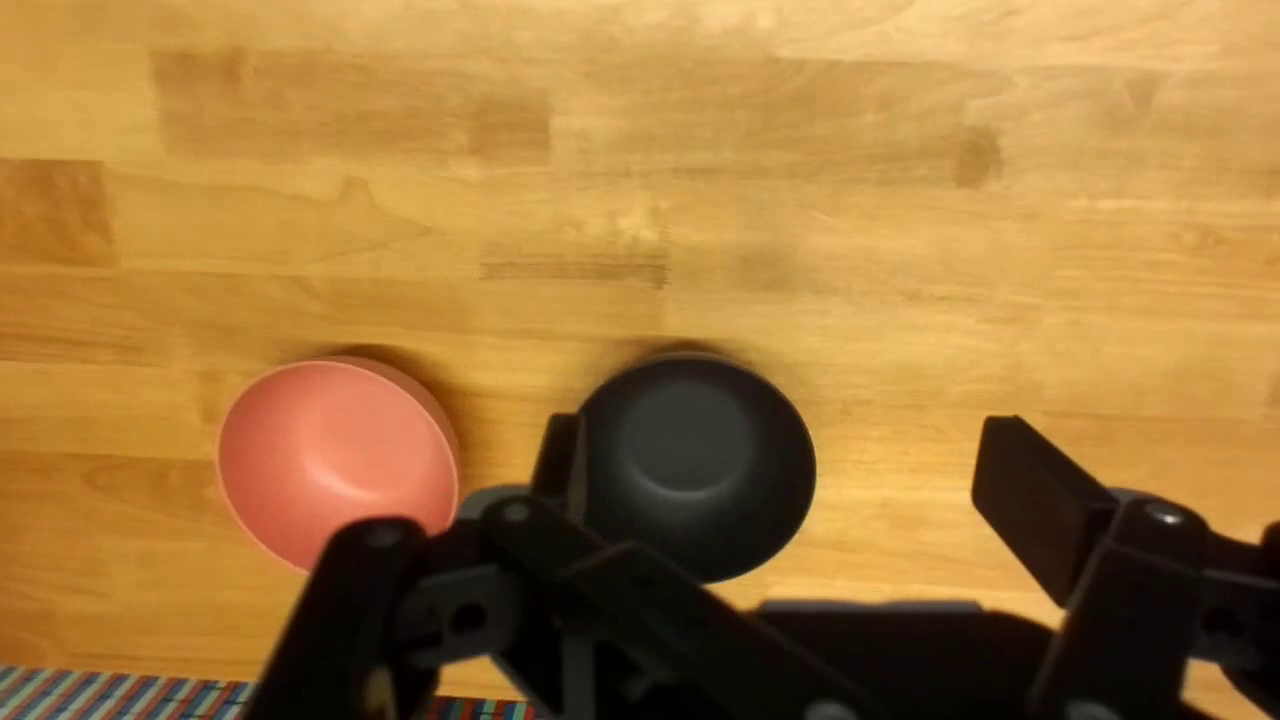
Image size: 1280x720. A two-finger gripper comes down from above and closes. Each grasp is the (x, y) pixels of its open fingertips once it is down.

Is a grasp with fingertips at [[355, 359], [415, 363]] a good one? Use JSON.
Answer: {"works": false, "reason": "finger_hits_object"}

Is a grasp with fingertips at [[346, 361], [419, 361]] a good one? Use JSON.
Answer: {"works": false, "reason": "finger_hits_object"}

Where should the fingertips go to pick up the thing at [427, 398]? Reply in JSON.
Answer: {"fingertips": [[417, 419], [431, 355]]}

